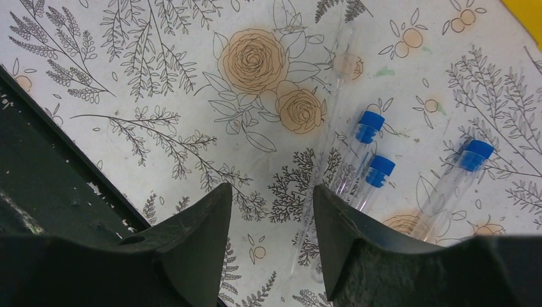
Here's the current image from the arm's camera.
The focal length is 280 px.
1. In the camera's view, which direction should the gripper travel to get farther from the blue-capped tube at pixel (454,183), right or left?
Left
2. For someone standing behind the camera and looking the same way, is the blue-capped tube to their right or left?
Right
